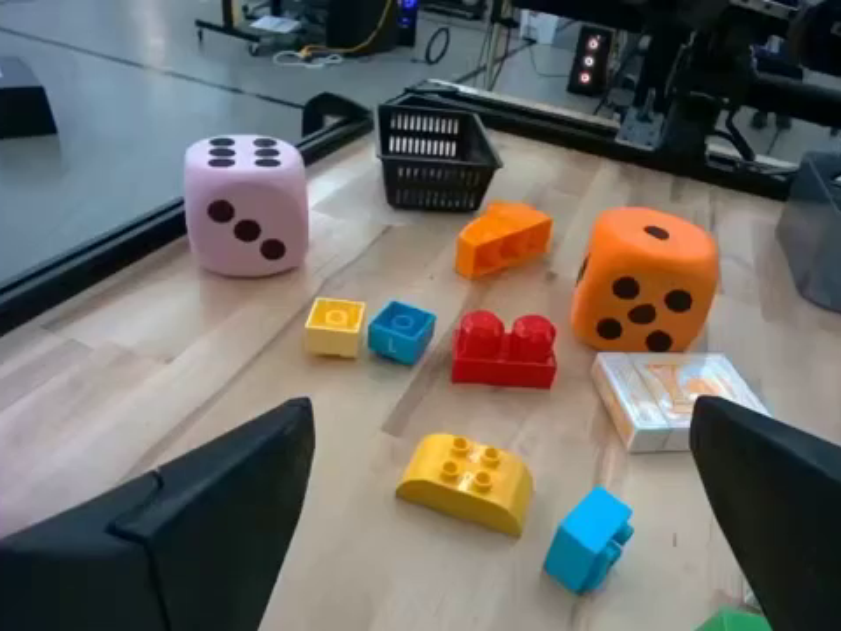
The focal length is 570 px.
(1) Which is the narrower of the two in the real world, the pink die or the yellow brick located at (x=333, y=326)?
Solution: the yellow brick
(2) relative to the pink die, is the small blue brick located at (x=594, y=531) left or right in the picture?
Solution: right
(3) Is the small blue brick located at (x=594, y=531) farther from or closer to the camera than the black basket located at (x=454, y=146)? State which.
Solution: closer
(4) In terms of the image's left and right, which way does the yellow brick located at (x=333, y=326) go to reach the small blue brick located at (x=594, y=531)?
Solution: right
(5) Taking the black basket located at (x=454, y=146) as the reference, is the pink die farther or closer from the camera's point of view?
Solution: closer
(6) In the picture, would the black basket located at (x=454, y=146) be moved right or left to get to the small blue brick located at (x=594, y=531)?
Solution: right
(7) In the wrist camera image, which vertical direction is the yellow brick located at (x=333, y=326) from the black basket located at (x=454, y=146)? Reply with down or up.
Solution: down
